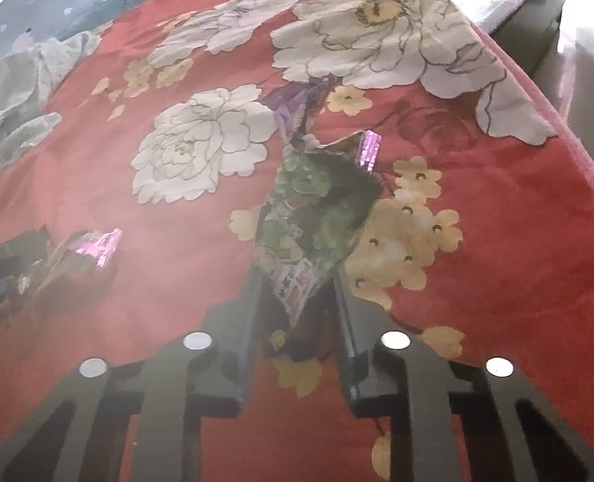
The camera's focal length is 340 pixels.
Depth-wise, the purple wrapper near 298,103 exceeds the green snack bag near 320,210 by 42 millimeters.
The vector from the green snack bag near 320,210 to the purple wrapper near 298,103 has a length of 66 millimeters.
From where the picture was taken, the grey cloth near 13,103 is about 316 millimeters away.
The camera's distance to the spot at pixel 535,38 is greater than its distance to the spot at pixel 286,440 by 535 millimeters.
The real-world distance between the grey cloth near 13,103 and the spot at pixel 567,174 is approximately 561 millimeters.
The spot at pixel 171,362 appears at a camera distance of 70 millimeters.
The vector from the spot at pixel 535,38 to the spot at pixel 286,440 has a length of 1038 millimeters.
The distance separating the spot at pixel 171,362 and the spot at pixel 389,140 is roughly 138 millimeters.
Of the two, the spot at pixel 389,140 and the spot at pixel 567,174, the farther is the spot at pixel 389,140.
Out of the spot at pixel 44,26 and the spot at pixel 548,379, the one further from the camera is the spot at pixel 44,26.
